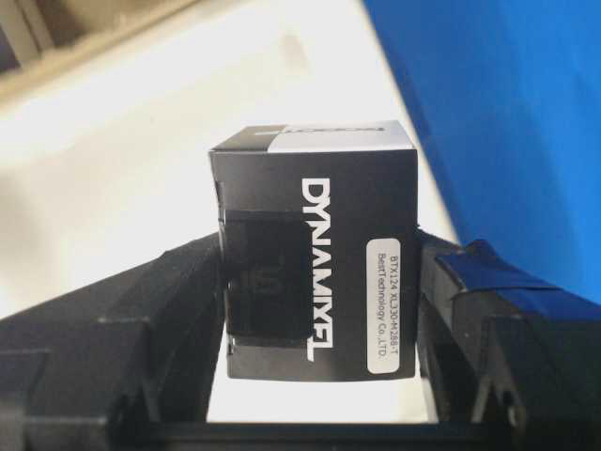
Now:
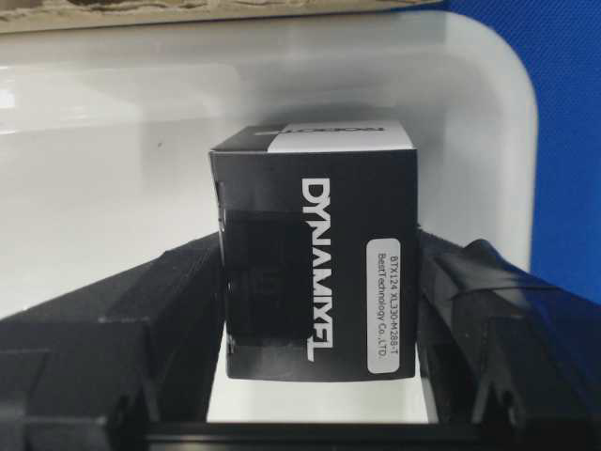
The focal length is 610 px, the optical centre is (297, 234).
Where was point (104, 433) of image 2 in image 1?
on the gripper
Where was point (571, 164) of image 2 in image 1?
[432, 27]
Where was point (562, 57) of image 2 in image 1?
out of view
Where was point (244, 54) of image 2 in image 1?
[167, 45]
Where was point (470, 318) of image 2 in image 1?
on the gripper
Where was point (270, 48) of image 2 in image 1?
[181, 35]
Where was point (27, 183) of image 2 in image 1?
[83, 177]
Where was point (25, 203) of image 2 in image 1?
[87, 190]
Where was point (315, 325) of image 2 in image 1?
moved
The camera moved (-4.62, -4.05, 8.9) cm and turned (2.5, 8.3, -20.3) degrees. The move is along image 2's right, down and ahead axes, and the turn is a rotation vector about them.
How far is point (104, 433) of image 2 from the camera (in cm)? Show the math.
Same point in image 1: it moves with the camera, so can't triangulate
Estimated depth ~ 7.4 cm
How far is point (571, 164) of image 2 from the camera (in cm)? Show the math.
Same point in image 1: (432, 27)
Lens distortion: small
Corrected for the turn = (432, 27) rotated by (-2.5, -8.3, 20.3) degrees = (398, 103)
Parallax in x = 398 - 571 = -173 px
Pixels from centre = 398 - 297 = 101 px
Depth = (focal length * move right - pixels from centre * move ahead) / parallax = (610 * (-4.62) - 101 * 8.9) / (-173) = (-2818.2 - 898.9) / (-173) = -3717.1 / (-173) = 21.5 cm
